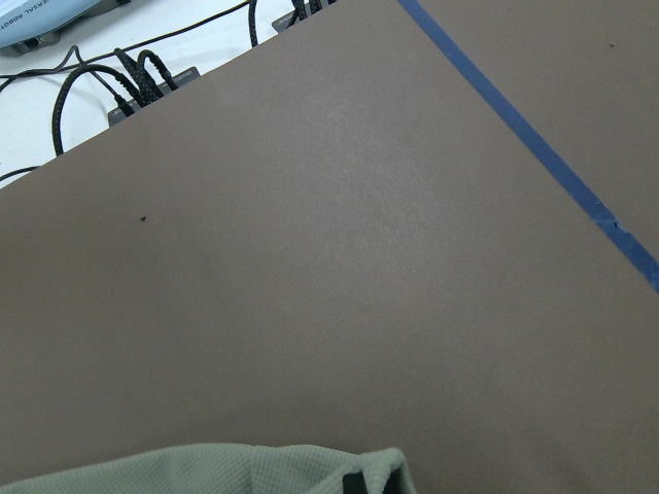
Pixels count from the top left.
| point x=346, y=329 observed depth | 24 centimeters |
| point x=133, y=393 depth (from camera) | 25 centimeters |
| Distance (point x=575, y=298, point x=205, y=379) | 19 centimeters |
